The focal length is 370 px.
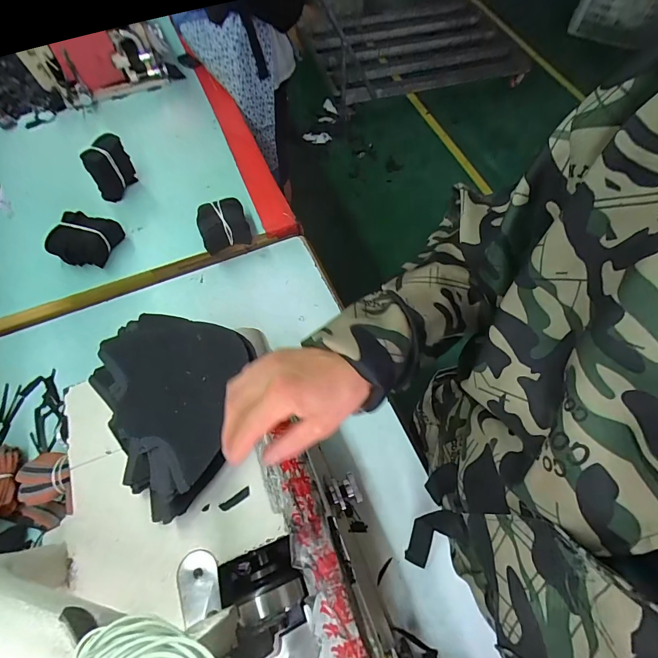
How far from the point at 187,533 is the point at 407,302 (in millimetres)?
283

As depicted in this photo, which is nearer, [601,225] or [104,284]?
[601,225]

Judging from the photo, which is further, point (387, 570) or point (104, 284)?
point (104, 284)

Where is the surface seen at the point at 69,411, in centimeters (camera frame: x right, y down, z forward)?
(-27.0, 8.6, 38.7)

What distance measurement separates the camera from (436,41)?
76.20 inches

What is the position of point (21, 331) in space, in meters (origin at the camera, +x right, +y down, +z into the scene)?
(-0.492, 0.004, 0.595)

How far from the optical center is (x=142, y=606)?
12.30 inches

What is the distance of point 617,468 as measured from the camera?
0.185m

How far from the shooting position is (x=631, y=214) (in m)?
0.207

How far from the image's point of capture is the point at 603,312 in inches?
7.73

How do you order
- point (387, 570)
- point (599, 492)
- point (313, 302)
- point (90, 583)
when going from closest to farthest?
point (599, 492) < point (90, 583) < point (387, 570) < point (313, 302)

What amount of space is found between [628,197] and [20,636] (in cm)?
42.3

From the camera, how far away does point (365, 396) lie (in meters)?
0.301

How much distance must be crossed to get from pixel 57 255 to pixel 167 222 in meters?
0.182

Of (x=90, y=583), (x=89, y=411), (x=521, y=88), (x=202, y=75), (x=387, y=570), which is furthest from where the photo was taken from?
(x=521, y=88)

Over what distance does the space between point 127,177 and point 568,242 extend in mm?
730

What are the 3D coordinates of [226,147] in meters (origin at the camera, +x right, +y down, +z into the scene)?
(-0.209, -0.372, 0.761)

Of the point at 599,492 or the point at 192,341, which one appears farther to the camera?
the point at 192,341

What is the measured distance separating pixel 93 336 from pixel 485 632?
65.5 centimetres

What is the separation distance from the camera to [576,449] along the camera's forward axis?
19.9cm

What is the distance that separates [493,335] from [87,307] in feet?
2.017

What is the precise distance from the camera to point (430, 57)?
1.955 m

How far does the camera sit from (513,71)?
1980 millimetres
